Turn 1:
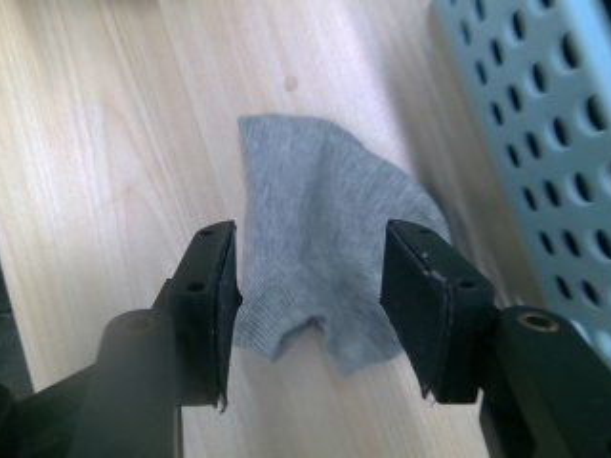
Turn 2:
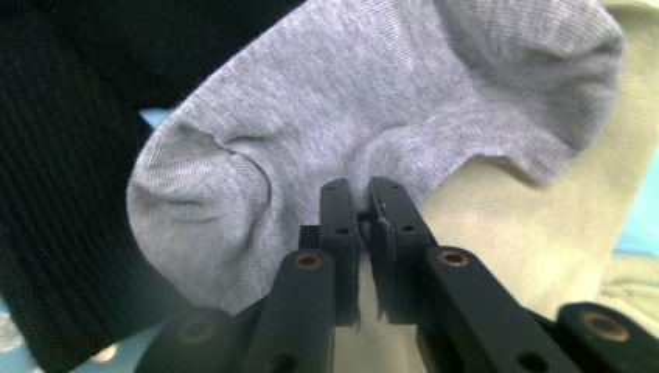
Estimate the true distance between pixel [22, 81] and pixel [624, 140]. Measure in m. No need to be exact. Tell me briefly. Roughly 0.17 metres.
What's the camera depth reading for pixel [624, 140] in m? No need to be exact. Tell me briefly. 0.09 metres or so.
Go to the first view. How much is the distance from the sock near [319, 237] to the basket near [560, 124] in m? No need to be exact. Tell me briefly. About 0.08 metres, straight-line.
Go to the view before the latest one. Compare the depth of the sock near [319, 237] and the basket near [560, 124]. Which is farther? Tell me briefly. The sock, I'd say.
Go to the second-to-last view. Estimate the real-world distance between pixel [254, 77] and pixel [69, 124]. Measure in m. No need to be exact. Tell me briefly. Looks like 0.09 metres.
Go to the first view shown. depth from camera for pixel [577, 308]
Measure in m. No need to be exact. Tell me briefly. Roughly 0.13 metres from the viewpoint.
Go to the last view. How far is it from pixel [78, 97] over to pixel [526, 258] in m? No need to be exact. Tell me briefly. 0.15 metres
